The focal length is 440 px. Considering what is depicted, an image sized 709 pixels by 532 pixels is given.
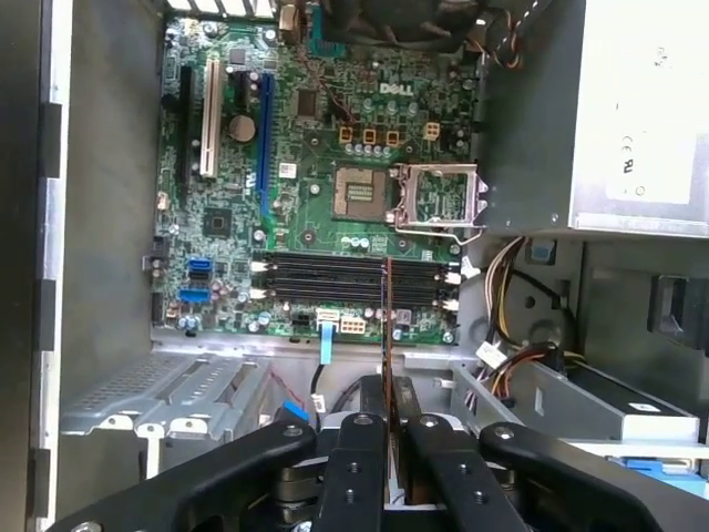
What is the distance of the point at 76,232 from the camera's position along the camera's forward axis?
0.242 metres

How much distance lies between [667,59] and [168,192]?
12.78 inches

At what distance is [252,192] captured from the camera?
0.341 m

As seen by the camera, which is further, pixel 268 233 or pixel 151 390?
pixel 268 233

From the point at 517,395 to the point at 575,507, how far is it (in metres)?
0.261

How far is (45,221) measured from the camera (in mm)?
187

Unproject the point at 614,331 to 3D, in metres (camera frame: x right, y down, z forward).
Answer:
(0.191, 0.045, 0.321)

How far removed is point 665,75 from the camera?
0.692 feet

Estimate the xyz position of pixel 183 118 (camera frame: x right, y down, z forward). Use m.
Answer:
(-0.131, -0.116, 0.330)

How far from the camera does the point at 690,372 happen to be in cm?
24.2

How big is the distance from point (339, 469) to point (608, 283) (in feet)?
1.045

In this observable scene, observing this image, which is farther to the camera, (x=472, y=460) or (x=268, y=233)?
(x=268, y=233)

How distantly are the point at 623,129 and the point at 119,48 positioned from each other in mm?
297

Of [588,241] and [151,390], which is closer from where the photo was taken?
[151,390]

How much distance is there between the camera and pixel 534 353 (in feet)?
1.039

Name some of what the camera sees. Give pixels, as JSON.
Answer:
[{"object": "ram", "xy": [387, 321]}]

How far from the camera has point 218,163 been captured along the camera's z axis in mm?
338

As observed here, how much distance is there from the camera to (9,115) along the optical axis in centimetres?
18.0
